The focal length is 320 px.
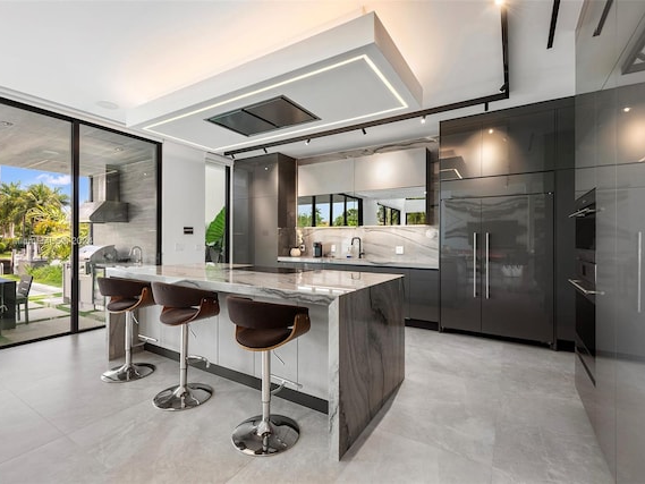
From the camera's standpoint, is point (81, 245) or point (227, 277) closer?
point (227, 277)

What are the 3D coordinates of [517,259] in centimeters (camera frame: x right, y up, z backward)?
(229, -20, -386)

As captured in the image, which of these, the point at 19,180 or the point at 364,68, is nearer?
the point at 364,68

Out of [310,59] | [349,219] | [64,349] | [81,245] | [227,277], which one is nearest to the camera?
[310,59]

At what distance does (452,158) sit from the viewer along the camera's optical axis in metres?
4.23

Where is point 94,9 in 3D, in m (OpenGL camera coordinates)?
(-1.64, 1.67, -2.23)

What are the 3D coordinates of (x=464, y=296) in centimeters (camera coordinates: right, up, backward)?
(180, -69, -414)

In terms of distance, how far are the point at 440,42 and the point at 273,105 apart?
1.43 metres

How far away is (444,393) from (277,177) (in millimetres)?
4176

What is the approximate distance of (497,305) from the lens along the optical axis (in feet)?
13.0

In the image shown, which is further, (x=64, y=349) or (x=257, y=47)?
(x=64, y=349)

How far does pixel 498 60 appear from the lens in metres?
2.89

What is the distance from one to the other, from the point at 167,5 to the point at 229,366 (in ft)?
9.28

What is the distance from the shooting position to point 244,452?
183 cm

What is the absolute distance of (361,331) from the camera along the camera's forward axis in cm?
207

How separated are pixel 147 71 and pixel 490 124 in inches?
153

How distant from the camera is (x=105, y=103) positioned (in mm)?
3707

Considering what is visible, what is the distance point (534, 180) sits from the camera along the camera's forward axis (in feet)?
12.4

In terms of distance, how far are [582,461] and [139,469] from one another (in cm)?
244

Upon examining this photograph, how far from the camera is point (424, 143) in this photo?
4.86 meters

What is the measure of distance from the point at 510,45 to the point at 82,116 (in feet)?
15.9

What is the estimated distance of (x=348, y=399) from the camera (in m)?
1.92

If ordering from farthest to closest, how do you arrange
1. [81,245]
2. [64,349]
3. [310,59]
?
[81,245], [64,349], [310,59]
